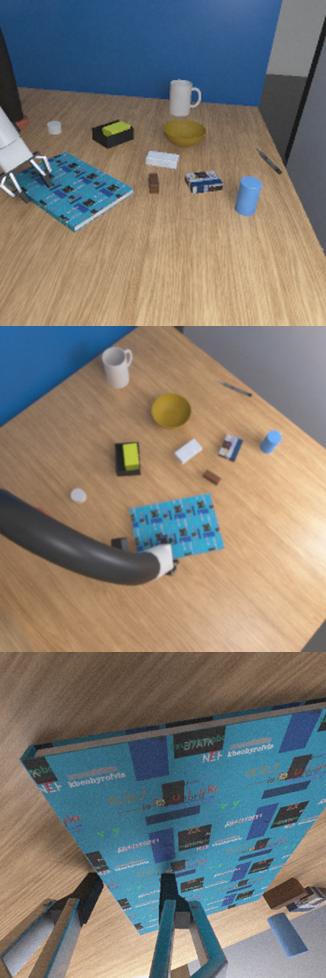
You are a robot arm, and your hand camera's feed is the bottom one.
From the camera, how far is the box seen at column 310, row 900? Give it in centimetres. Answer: 30.9 cm
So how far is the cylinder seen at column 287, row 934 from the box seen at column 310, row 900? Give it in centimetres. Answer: 13.3 cm
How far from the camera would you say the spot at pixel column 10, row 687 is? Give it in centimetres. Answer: 6.3 cm
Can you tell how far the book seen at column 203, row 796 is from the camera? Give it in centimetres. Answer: 9.8 cm
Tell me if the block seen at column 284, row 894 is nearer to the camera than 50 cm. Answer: yes
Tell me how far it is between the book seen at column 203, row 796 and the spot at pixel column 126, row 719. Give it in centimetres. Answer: 5.2 cm
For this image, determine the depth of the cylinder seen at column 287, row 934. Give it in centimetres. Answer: 38.5 cm
